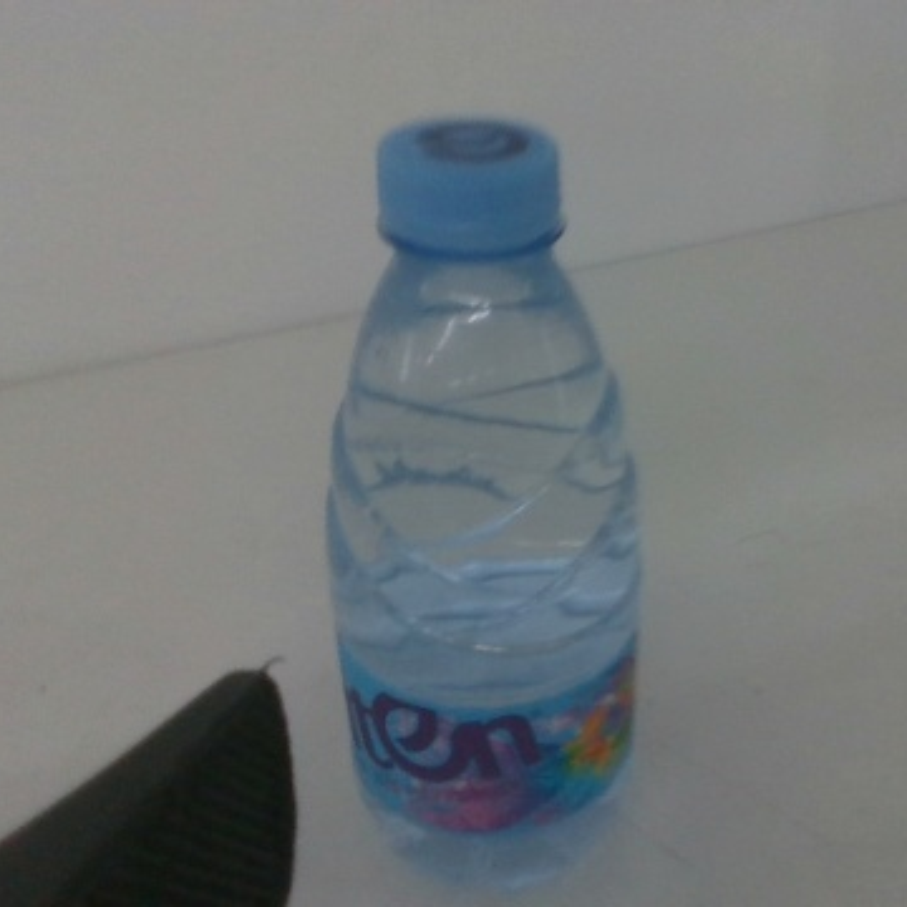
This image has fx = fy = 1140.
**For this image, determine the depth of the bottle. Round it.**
Around 8 inches

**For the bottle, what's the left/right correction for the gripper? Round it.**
Left by 1 inch

